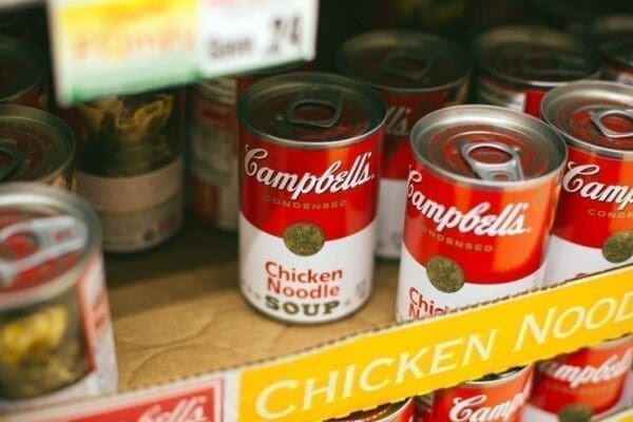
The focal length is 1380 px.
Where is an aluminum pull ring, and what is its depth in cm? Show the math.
Position in the image: (494, 168)
Edge pixels: (461, 152), (522, 172)
Span in the image = sqrt((522 - 461)^2 + (172 - 152)^2) = 64 px
Real span: about 2.8 cm
Depth = focal length * real span / span in the image = 1380 * 2.8 / 64 = 60.4 cm
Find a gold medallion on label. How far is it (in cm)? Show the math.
Position in the image: (304, 238)
Edge pixels: (284, 236), (324, 242)
Span in the image = sqrt((324 - 284)^2 + (242 - 236)^2) = 40 px
Real span: about 1.8 cm
Depth = focal length * real span / span in the image = 1380 * 1.8 / 40 = 62.1 cm
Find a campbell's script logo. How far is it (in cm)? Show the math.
Position in the image: (308, 178)
Edge pixels: (245, 171), (372, 178)
Span in the image = sqrt((372 - 245)^2 + (178 - 171)^2) = 127 px
Real span: about 5.7 cm
Depth = focal length * real span / span in the image = 1380 * 5.7 / 127 = 61.9 cm
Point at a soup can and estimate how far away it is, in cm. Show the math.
Position in the image: (309, 195)
Edge pixels: (305, 322), (313, 73)
Span in the image = sqrt((313 - 305)^2 + (322 - 73)^2) = 249 px
Real span: about 11.4 cm
Depth = focal length * real span / span in the image = 1380 * 11.4 / 249 = 63.2 cm
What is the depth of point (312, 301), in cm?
65.1
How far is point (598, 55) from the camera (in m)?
0.700
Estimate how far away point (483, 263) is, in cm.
59.5
